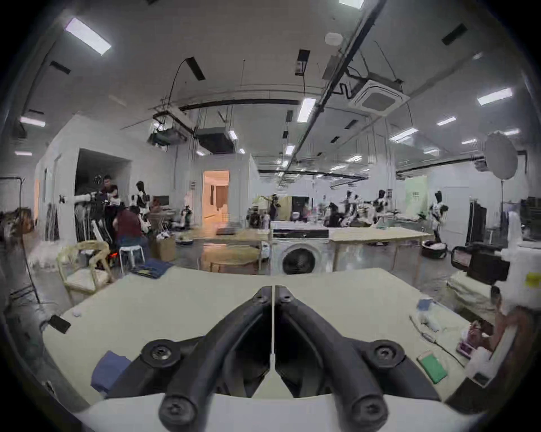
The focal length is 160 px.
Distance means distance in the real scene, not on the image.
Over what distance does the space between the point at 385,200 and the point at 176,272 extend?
4.77 meters

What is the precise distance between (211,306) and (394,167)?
772.8 centimetres

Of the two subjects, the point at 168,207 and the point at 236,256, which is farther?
the point at 168,207

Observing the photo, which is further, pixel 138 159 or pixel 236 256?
pixel 138 159

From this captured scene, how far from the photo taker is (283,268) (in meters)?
1.61

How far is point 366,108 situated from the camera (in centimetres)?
262.5

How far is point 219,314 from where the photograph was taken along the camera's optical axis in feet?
2.11

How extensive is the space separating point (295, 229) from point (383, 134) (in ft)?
23.07

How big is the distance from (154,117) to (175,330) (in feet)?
17.37

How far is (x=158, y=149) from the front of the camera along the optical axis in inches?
181.63

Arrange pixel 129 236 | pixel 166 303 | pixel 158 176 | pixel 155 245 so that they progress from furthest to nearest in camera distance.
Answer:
pixel 158 176, pixel 155 245, pixel 129 236, pixel 166 303

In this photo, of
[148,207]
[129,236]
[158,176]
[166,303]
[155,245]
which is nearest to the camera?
[166,303]

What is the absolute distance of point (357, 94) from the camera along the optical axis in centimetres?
228.6

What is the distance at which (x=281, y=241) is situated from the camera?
1.55 m

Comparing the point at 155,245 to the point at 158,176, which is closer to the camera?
the point at 155,245

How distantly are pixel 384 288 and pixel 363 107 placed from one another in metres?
3.64

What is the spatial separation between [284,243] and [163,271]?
1.10 meters

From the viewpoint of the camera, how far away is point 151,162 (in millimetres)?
4337

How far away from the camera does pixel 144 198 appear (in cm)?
296.8

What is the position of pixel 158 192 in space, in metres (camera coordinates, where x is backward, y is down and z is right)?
(-4.768, -0.869, -3.993)

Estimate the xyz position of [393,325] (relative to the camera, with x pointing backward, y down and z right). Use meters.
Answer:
(-0.480, 0.506, 0.567)

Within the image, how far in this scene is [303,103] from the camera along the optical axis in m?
3.06

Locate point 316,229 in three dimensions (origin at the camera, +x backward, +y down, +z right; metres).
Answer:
(-1.581, 0.126, 0.458)
